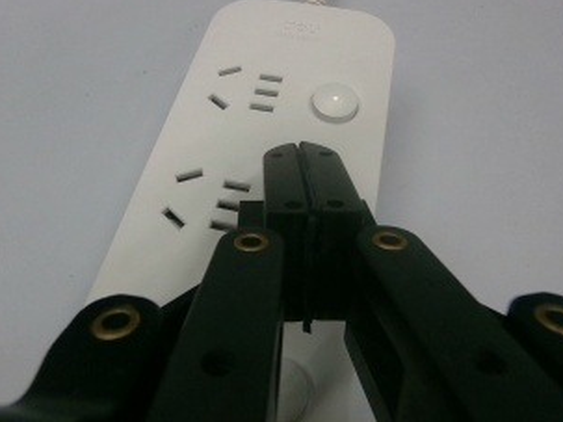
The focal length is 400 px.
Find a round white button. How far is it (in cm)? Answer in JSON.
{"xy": [335, 103], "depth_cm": 13.0}
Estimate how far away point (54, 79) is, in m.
0.19
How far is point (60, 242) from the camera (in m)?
0.14
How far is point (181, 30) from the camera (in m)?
0.20
